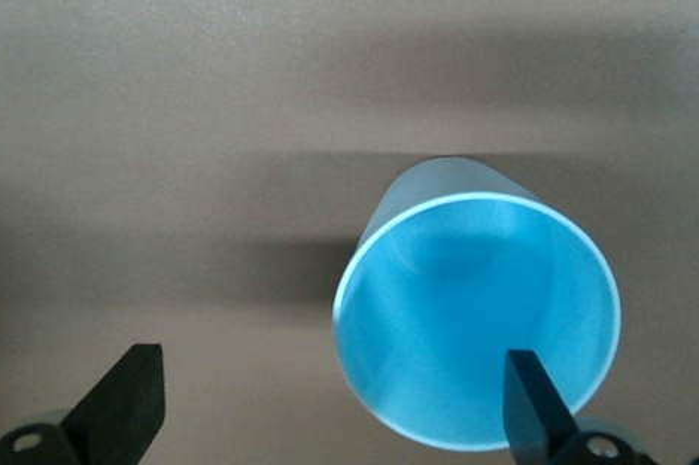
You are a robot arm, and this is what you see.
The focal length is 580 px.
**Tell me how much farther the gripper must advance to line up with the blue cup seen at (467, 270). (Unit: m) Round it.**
The blue cup seen at (467, 270) is 0.07 meters ahead.

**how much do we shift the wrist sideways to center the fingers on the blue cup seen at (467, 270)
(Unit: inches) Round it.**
2 inches right, more or less.

